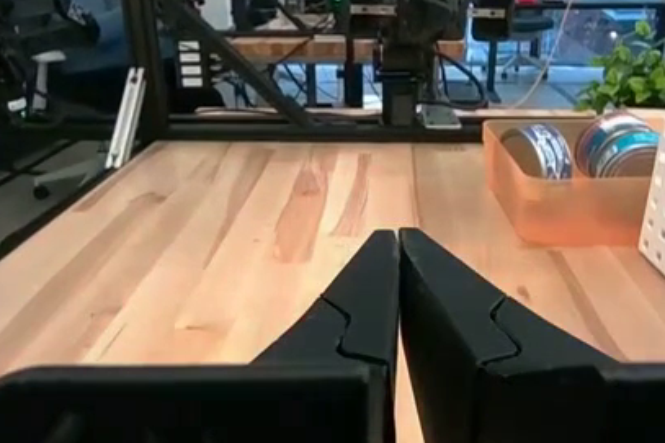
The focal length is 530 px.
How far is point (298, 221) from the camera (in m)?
0.531
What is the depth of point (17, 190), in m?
2.817
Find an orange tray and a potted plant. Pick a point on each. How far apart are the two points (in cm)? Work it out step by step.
Orange tray: at (580, 211), depth ≈ 46.3 cm
Potted plant: at (660, 74), depth ≈ 63.7 cm
Difference across the image ≈ 22.9 cm
Depth difference = 63.7 - 46.3 = 17.4 cm
Straight-line distance = √(difference across the image² + depth difference²) = √(22.9² + 17.4²) = 28.8 cm
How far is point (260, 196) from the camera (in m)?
0.588
